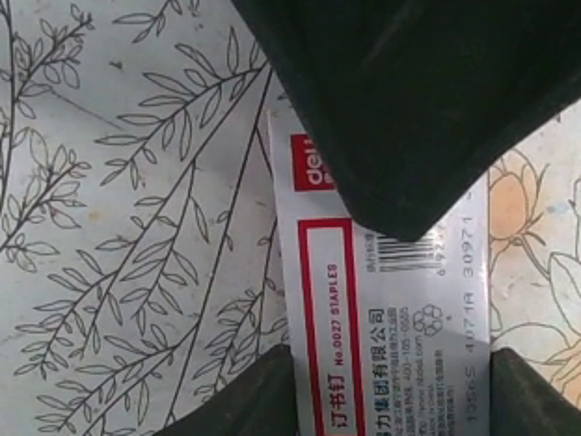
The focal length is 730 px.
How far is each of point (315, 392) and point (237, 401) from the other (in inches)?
1.06

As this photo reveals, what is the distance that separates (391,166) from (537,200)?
0.152 ft

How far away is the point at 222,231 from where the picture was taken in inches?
5.88

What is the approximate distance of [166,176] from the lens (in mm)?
149

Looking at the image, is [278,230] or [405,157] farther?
[278,230]

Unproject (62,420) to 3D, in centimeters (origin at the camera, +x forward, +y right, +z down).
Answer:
(15.9, -4.8, 4.3)

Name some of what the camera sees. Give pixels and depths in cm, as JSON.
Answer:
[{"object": "small flat box", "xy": [377, 353], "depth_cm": 13.1}]

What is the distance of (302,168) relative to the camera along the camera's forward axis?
5.14 inches

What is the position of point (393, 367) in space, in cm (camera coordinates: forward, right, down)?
(13.0, 1.9, 2.7)

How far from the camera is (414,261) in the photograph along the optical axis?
0.128 m

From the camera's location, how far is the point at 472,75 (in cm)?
9.4

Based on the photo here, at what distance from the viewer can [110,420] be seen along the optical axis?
0.158 metres

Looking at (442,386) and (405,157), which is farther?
(442,386)

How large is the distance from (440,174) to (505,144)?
1.2 cm

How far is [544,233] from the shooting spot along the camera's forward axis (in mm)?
141

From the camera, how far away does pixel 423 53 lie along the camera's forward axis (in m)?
0.093

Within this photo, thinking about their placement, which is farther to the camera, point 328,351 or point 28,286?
point 28,286

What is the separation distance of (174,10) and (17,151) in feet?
0.137
